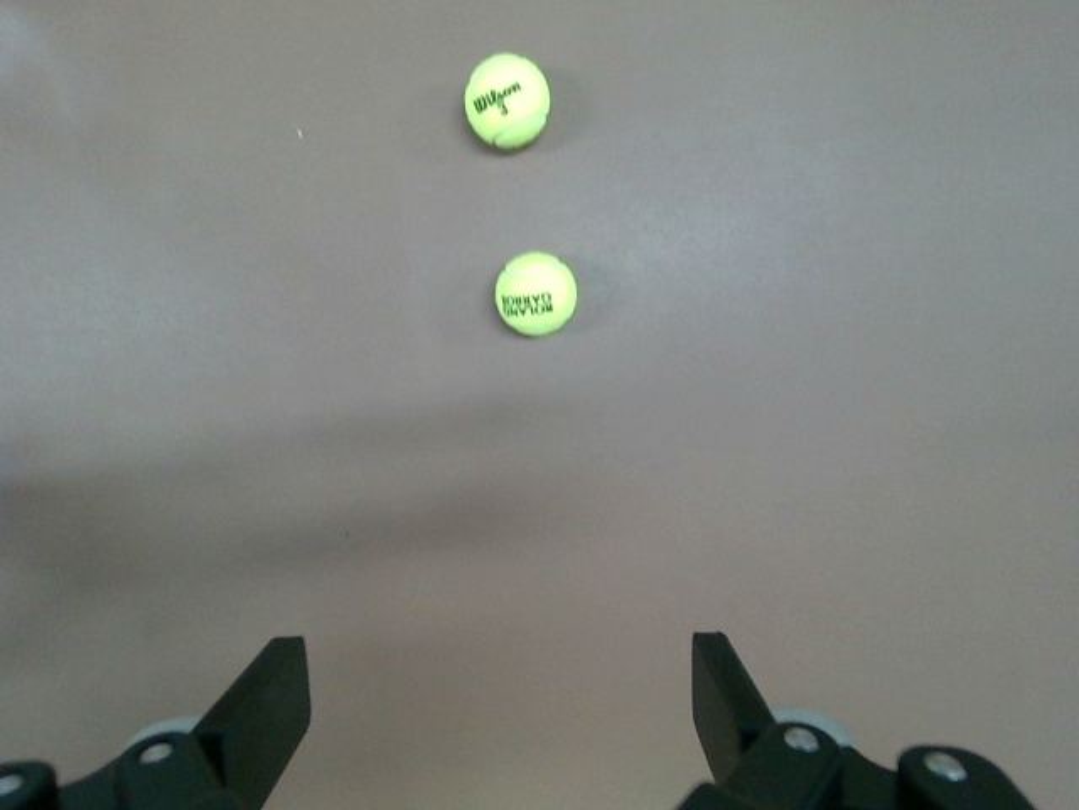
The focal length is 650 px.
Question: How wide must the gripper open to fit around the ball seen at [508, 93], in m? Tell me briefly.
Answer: The breadth of the ball seen at [508, 93] is about 0.067 m.

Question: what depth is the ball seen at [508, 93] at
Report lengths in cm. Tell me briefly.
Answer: The camera sees the ball seen at [508, 93] at a depth of 50.0 cm.

